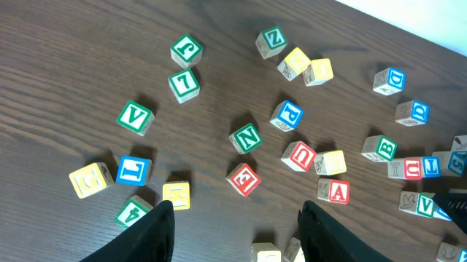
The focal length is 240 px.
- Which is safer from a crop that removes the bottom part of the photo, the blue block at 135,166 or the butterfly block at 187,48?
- the butterfly block
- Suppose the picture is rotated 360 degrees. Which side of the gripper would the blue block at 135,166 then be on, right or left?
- left
